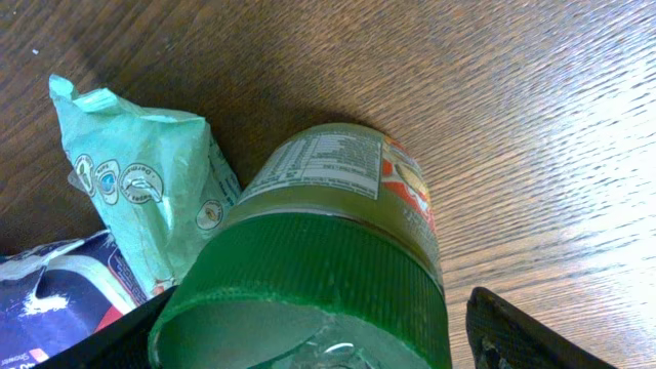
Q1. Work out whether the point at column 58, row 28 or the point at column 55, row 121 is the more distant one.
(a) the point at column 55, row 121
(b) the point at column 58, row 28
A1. a

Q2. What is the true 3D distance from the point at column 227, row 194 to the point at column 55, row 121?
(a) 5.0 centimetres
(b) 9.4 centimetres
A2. b

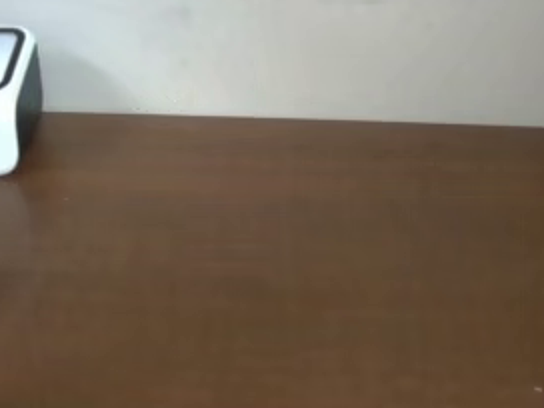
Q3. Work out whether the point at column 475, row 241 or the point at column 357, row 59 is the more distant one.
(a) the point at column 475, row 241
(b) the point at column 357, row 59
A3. b

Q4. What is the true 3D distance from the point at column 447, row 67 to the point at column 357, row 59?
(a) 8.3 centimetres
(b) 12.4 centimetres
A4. a

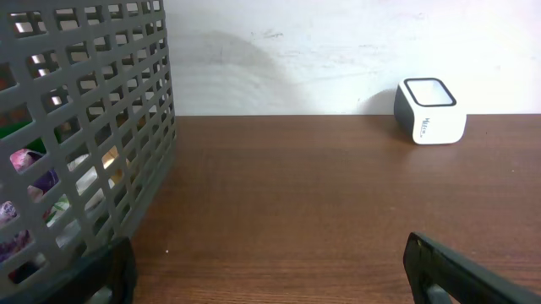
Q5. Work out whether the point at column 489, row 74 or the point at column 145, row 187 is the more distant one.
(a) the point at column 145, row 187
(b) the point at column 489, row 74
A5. b

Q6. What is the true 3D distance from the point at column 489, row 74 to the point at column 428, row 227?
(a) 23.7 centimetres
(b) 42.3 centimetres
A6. b

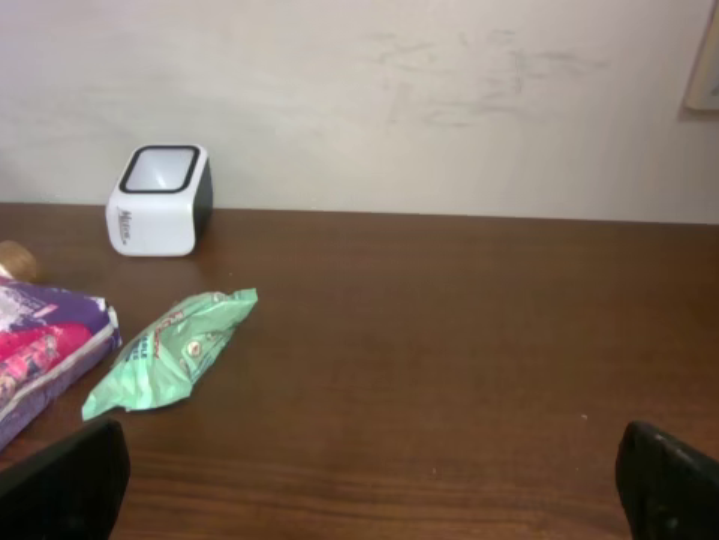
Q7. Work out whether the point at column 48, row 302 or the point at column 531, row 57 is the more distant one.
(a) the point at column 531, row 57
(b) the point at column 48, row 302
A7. a

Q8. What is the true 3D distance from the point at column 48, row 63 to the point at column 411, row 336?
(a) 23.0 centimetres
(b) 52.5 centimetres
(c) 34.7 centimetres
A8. b

